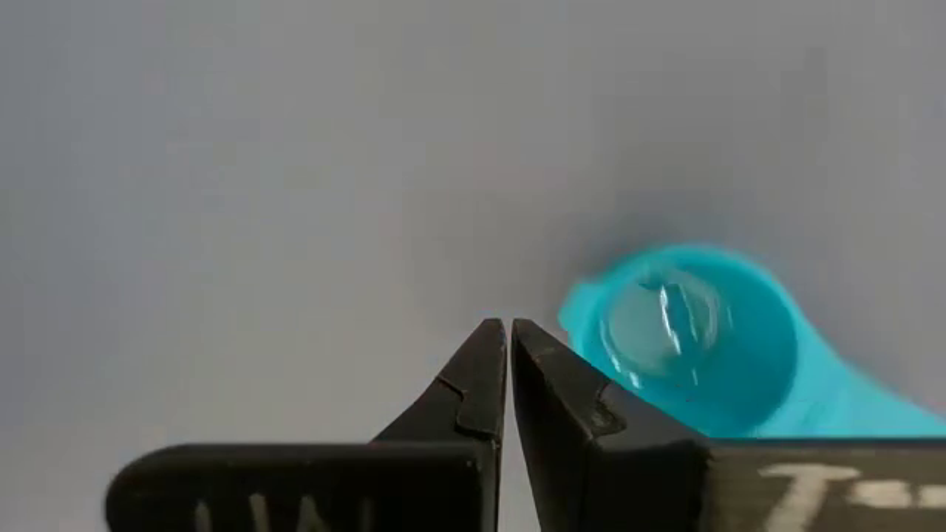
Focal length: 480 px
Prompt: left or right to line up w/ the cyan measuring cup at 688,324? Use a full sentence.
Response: The cyan measuring cup at 688,324 is positioned to the gripper's right.

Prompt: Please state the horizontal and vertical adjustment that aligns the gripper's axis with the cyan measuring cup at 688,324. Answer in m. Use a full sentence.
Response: To line the gripper up with the cyan measuring cup at 688,324 in its own frame, it should move 0.076 m right and 0.033 m down.

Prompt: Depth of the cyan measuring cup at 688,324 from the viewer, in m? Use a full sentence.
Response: The z-distance from the camera to the cyan measuring cup at 688,324 is 0.189 m.

